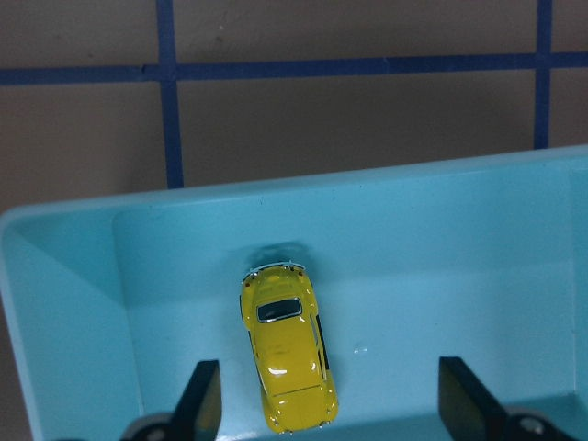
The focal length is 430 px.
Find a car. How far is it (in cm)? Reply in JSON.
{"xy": [278, 300], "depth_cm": 24.6}
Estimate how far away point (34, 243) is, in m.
0.19
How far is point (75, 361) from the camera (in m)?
0.21
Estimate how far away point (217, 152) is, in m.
0.27
